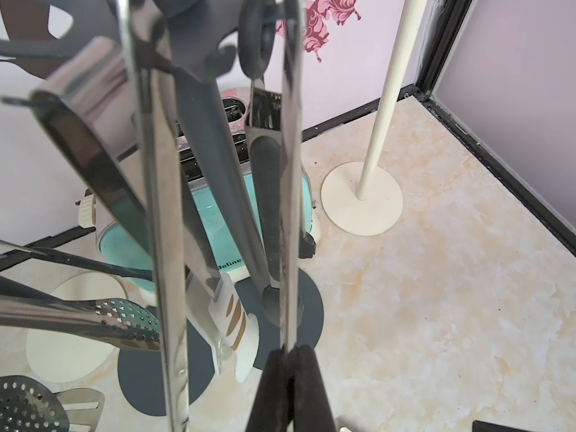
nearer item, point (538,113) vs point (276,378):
Point (276,378)
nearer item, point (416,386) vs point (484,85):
Point (416,386)
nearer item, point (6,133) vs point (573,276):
Point (6,133)
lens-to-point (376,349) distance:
16.0 inches
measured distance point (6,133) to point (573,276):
31.9 inches
